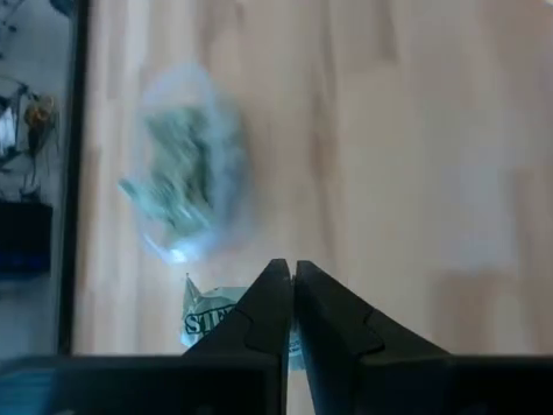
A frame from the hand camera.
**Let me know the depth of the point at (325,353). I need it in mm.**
74 millimeters

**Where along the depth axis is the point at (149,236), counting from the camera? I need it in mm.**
288 millimeters

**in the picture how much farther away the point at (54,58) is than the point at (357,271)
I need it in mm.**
2558 millimeters

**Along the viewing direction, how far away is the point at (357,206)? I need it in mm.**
236 millimeters

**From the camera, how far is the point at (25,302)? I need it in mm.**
2642 millimeters

